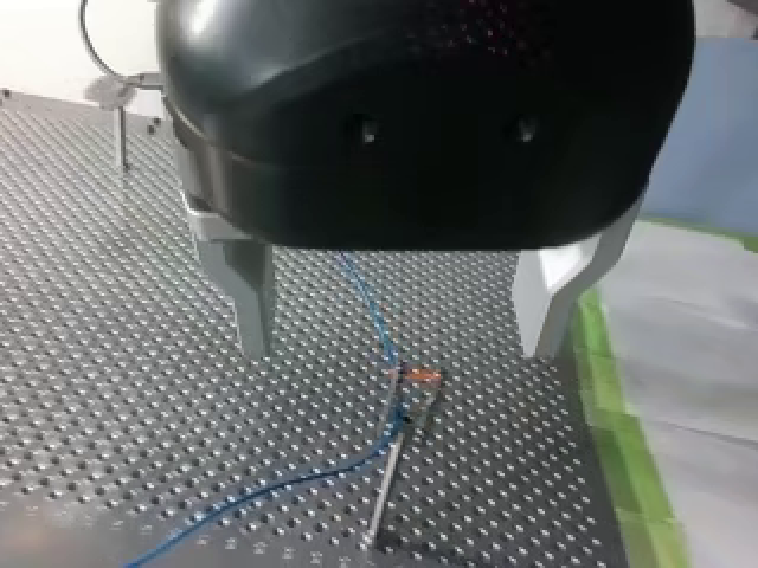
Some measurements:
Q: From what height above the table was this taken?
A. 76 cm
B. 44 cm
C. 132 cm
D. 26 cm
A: B
